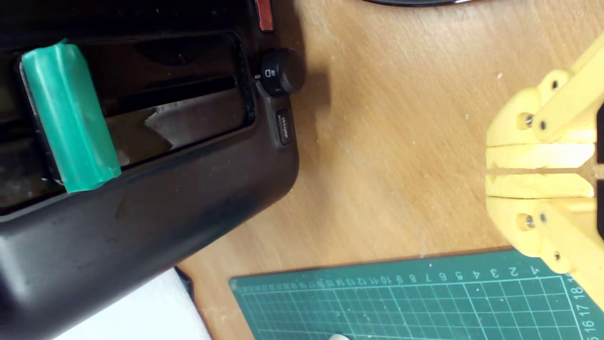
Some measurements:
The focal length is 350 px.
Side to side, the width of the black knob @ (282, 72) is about 0.038 m.
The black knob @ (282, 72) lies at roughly 0.269 m from the camera.
